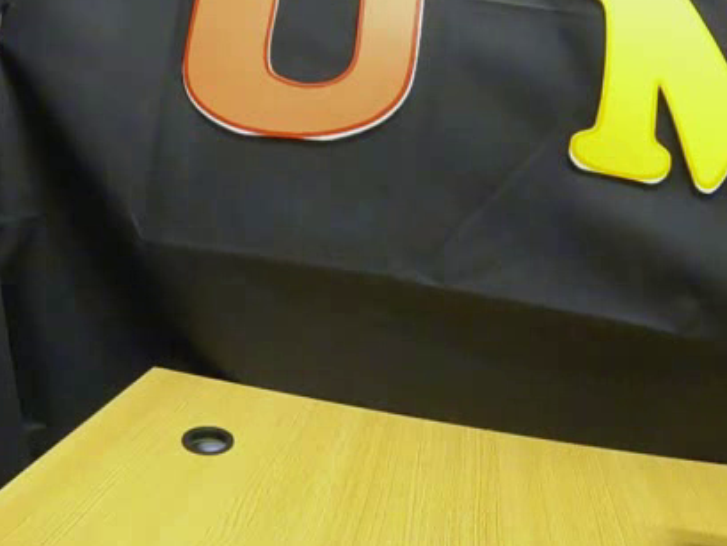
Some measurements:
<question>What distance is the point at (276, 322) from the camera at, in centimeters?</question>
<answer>65.4 centimeters</answer>
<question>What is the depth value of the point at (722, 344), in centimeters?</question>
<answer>57.0 centimeters</answer>
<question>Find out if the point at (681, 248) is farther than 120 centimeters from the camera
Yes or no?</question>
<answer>No</answer>
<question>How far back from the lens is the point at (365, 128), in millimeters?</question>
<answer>602 millimeters</answer>
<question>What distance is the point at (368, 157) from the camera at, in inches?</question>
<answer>23.9 inches</answer>
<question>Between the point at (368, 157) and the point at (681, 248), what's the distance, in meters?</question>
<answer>0.362 meters</answer>
